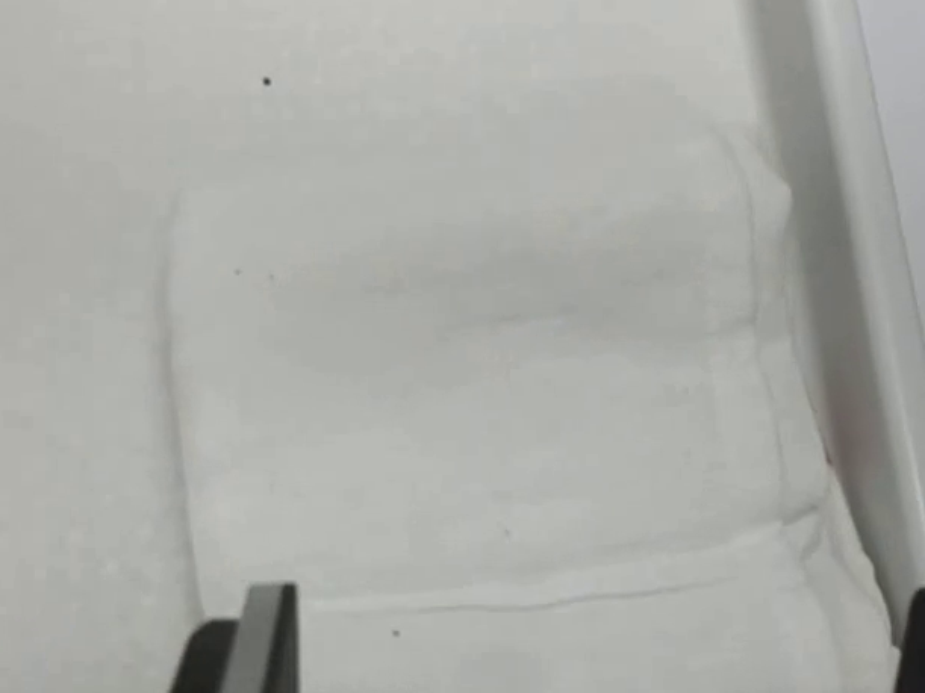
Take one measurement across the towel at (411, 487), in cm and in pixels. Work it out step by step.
Real size ≈ 15.4 cm
Opposite edges: (189, 517), (816, 435)
Size in the image = sqrt((816 - 189)^2 + (517 - 435)^2) = 632 px
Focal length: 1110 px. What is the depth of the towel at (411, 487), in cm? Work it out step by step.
Depth = focal length * real size / size in the image = 1110 * 15.4 / 632 = 27.0 cm
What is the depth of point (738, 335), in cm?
27.6
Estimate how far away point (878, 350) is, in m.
0.277
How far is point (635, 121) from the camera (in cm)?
30.0
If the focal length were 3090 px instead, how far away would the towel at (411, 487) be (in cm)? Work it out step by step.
Depth = focal length * real size / size in the image = 3090 * 15.4 / 632 = 75.3 cm
